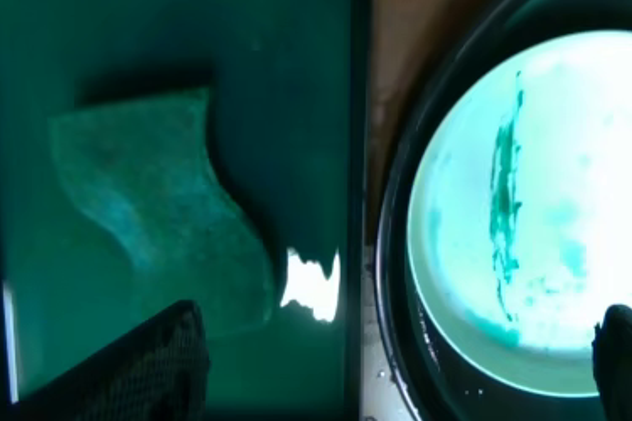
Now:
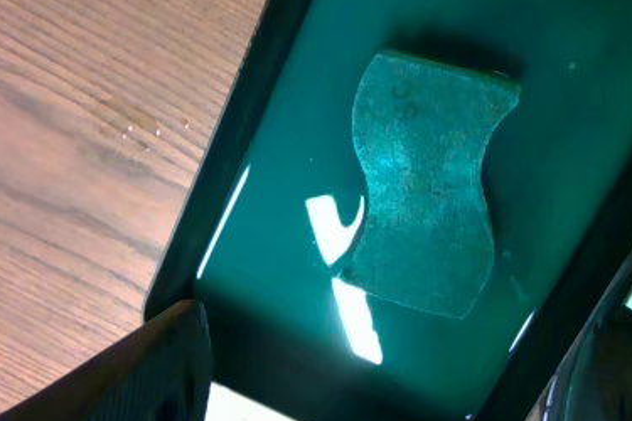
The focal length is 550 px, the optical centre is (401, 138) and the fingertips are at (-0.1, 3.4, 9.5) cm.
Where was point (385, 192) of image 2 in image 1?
[134, 241]
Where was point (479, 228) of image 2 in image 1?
[239, 234]
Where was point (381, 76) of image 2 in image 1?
[66, 138]
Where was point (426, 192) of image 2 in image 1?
[162, 224]
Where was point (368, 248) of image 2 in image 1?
[142, 301]
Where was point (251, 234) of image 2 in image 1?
[48, 337]
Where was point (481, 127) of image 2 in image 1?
[184, 142]
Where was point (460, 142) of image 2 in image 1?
[171, 164]
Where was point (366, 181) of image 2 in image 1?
[117, 238]
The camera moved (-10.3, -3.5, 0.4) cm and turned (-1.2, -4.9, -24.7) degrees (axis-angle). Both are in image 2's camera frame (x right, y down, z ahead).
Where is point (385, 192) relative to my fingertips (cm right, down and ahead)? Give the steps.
In image 1: (134, 241)
Lens distortion: small
Corrected for the turn = (134, 241) rotated by (1.2, 4.9, 24.7) degrees = (174, 119)
Parallax in x = 174 − 385 = -211 px
Pixels from centre = 174 − 401 = -227 px
Depth = (focal length × move right − pixels from centre × move ahead) ÷ parallax = (550 × (-10.3) − (-227) × 0.4) ÷ (-211) = (-5665 − (-90.8)) ÷ (-211) = -5574.2 ÷ (-211) = 26.4 cm
Right of the camera = (x − centre x) × depth ÷ focal length = (385 − 401) × 26.4 ÷ 550 = -0.8 cm
Down from the camera = (y − centre y) × depth ÷ focal length = (192 − 138) × 26.4 ÷ 550 = 2.6 cm
From the fingertips = (right, down, depth) − fingertips = (-0.8, 2.6, 26.4) − (-0.1, 3.4, 9.5) = (-0.7, -0.8, 16.9) cm
Between the fingers? no
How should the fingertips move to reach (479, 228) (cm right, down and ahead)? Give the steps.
In image 1: (239, 234)
Lens distortion: small
Corrected for the turn = (239, 234) rotated by (1.2, 4.9, 24.7) degrees = (266, 156)
Parallax in x = 266 − 479 = -213 px
Pixels from centre = 266 − 401 = -135 px
Depth = (focal length × move right − pixels from centre × move ahead) ÷ parallax = (550 × (-10.3) − (-135) × 0.4) ÷ (-213) = (-5665 − (-54)) ÷ (-213) = -5611 ÷ (-213) = 26.3 cm
Right of the camera = (x − centre x) × depth ÷ focal length = (479 − 401) × 26.3 ÷ 550 = 3.7 cm
Down from the camera = (y − centre y) × depth ÷ focal length = (228 − 138) × 26.3 ÷ 550 = 4.3 cm
From the fingertips = (right, down, depth) − fingertips = (3.7, 4.3, 26.3) − (-0.1, 3.4, 9.5) = (3.8, 0.9, 16.8) cm
Between the fingers? no
